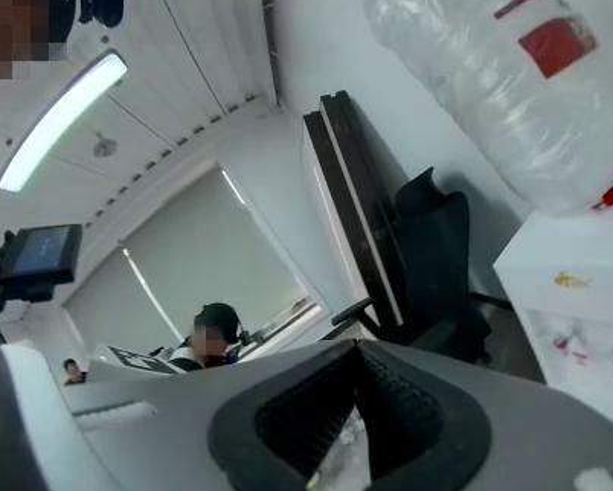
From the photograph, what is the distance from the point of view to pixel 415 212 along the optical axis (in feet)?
3.364

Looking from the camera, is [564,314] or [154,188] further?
[154,188]

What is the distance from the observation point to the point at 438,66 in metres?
0.236

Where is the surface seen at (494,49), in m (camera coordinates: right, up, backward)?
(0.201, 0.226, -0.151)

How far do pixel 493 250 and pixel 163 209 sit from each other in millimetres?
3244

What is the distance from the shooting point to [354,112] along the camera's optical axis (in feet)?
4.068

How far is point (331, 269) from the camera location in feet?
8.236

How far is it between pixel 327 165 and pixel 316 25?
2.825ft

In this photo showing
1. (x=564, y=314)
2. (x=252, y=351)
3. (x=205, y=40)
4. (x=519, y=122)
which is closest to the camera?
(x=519, y=122)

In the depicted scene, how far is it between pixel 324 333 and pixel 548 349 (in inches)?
98.24

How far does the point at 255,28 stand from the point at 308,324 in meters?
2.912

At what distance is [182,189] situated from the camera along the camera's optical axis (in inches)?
105.78

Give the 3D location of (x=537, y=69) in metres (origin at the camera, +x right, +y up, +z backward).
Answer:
(0.236, 0.191, -0.126)

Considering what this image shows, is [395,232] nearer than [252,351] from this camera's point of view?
Yes

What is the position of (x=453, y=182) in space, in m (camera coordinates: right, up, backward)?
(0.665, 0.291, -0.888)

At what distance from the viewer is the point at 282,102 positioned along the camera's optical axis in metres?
2.430

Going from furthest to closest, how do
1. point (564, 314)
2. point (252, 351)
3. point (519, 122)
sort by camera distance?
point (252, 351), point (564, 314), point (519, 122)

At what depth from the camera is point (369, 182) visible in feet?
4.028

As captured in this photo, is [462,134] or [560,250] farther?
[462,134]

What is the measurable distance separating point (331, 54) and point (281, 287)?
2322mm

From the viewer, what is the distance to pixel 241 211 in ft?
8.807

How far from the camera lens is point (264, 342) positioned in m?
2.795

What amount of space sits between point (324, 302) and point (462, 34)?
2.540 meters
